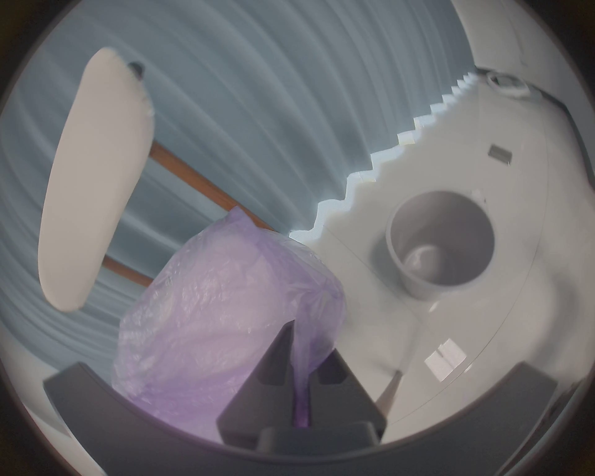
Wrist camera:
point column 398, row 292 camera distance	43.5 cm
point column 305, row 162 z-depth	59.3 cm
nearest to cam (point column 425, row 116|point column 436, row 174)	point column 436, row 174
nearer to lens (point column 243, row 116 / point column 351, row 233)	point column 243, row 116
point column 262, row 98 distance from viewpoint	39.2 cm
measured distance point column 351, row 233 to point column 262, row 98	58.1 cm
